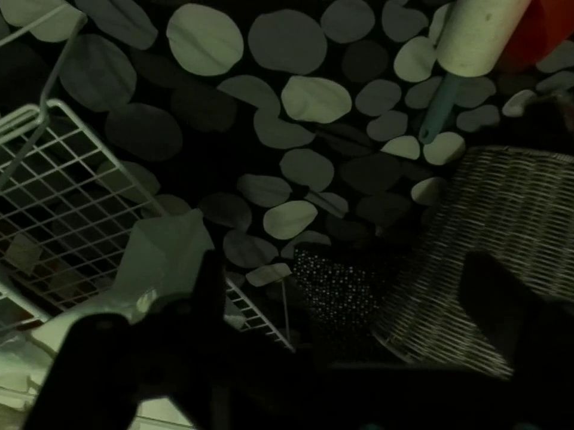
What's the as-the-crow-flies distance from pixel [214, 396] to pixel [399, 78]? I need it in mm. That's roughly 487 mm.
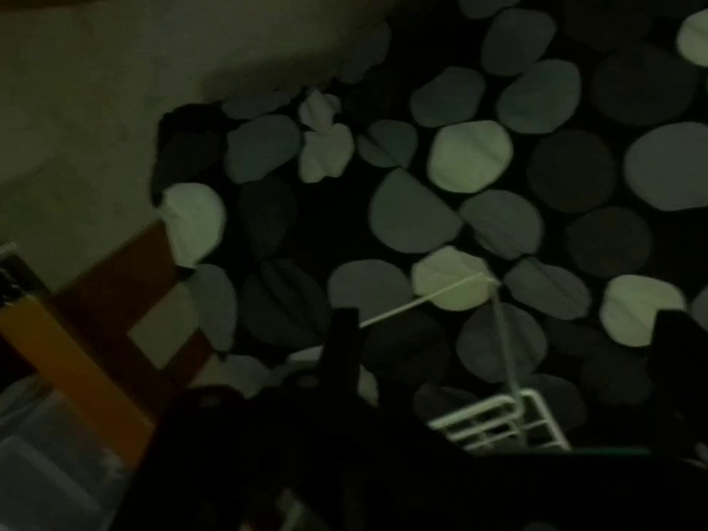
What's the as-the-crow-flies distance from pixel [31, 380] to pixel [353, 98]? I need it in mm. That's roughly 1770 mm.
